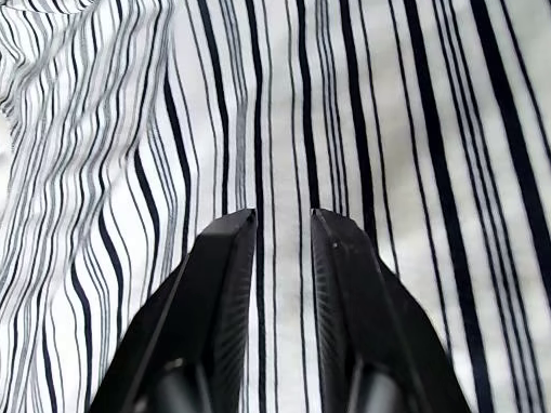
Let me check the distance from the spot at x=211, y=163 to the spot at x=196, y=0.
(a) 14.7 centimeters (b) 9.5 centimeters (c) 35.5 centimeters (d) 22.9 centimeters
(b)
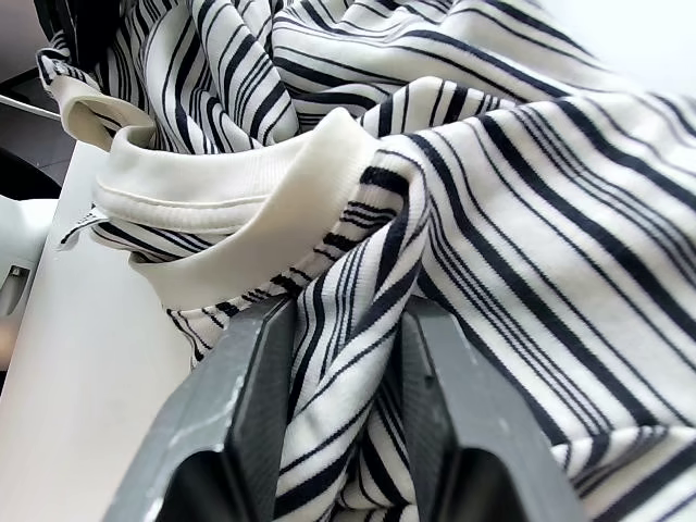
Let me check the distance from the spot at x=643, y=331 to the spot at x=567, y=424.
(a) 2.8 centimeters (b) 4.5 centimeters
(a)
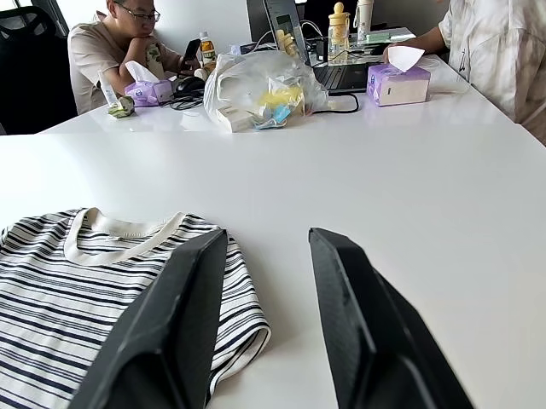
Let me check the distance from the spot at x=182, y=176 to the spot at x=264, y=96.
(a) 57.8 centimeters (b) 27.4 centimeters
(b)
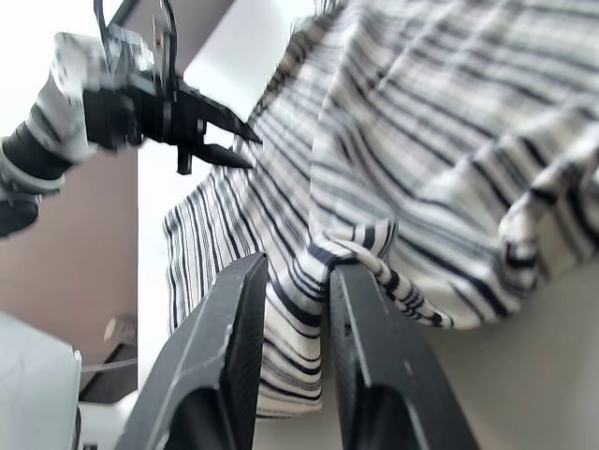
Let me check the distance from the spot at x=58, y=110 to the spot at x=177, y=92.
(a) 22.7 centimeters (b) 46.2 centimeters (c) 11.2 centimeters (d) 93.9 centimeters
(c)
